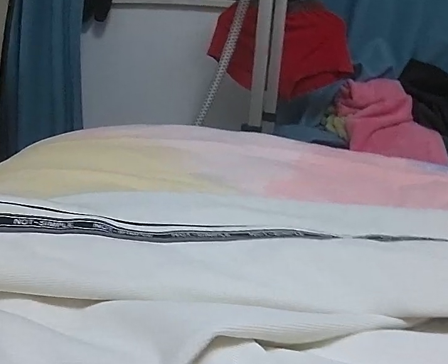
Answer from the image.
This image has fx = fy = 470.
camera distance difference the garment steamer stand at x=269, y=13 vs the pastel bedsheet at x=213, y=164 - 0.6 m
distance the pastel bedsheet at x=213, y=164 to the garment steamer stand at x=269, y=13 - 0.7 m
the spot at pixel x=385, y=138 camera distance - 1.3 m
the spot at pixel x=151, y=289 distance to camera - 0.3 m
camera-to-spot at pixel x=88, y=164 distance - 0.5 m
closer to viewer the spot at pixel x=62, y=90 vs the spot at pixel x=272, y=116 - the spot at pixel x=272, y=116
